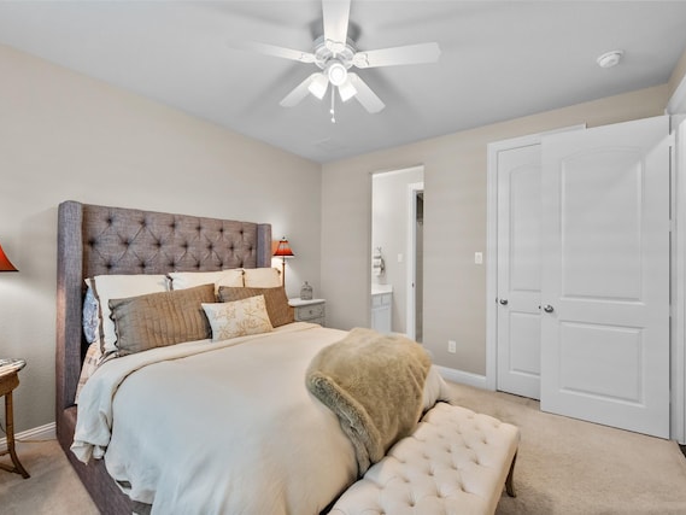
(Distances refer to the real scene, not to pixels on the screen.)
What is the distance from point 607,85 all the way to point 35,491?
4305mm

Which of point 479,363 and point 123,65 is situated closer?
point 123,65

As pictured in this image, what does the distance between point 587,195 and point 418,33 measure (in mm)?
1714

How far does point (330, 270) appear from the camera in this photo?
164 inches

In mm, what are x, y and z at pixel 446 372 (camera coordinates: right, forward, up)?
(1029, 3303, -1139)

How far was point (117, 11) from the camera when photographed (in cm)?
168

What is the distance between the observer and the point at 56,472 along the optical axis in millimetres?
1830

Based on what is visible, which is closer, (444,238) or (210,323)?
(210,323)

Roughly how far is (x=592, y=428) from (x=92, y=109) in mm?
4171

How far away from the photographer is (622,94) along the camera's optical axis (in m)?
2.52

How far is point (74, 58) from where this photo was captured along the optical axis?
2079 millimetres

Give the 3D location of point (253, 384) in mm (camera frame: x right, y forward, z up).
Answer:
(-373, 1377, -528)

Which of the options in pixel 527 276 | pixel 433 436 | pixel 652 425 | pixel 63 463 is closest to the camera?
pixel 433 436

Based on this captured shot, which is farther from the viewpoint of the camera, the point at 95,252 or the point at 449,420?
the point at 95,252

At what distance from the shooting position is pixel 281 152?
3.71 metres

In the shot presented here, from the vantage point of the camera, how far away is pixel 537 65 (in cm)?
216

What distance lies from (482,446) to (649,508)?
98 cm

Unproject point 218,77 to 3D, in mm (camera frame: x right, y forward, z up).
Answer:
(-858, 2275, 1239)

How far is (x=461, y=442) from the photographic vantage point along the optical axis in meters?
1.45

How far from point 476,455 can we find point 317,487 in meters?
0.70

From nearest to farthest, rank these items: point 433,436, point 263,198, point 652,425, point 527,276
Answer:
point 433,436 → point 652,425 → point 527,276 → point 263,198

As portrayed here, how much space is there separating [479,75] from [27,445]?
3763mm

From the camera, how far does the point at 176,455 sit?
1108 mm
